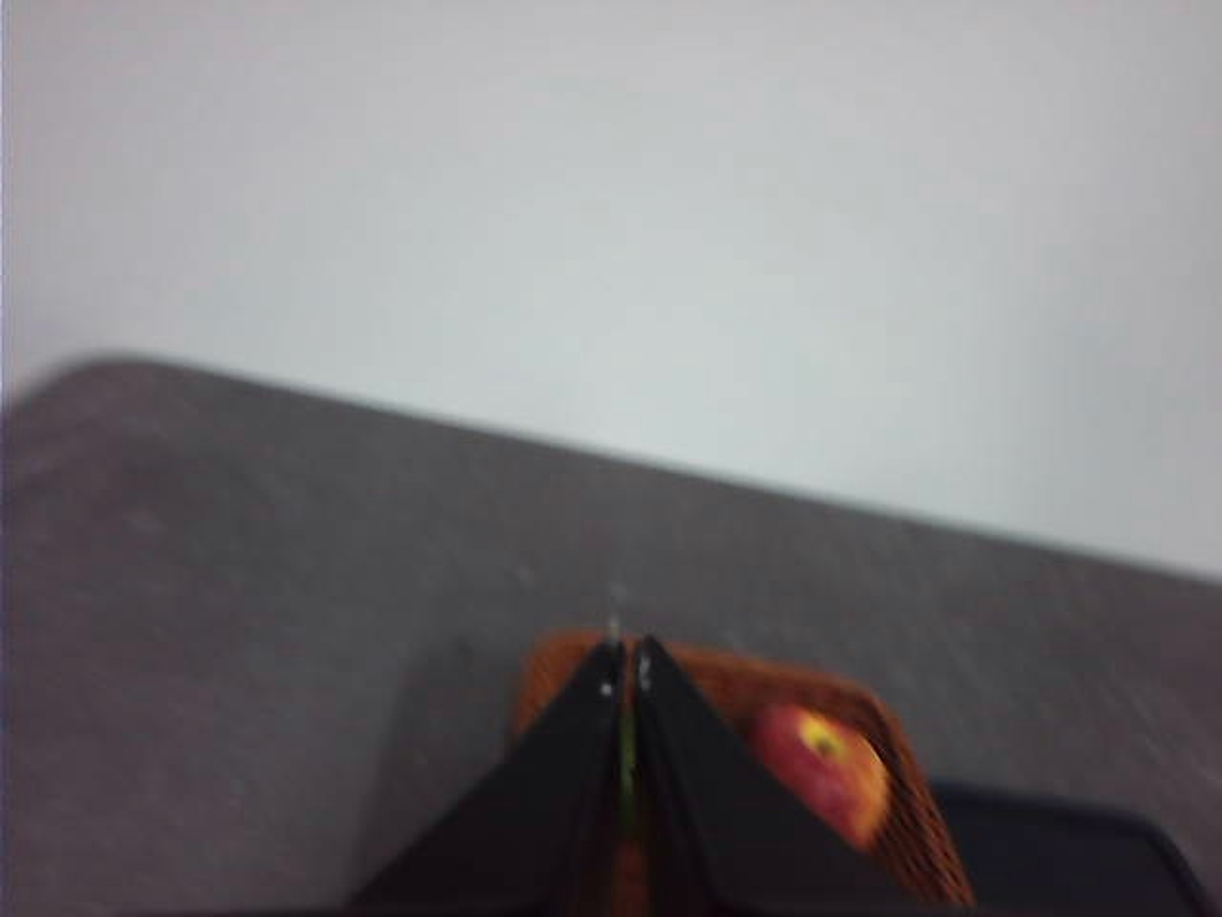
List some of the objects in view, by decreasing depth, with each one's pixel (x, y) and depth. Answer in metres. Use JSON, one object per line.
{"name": "brown basket", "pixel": [913, 845], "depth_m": 0.392}
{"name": "red apple", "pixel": [823, 761], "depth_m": 0.387}

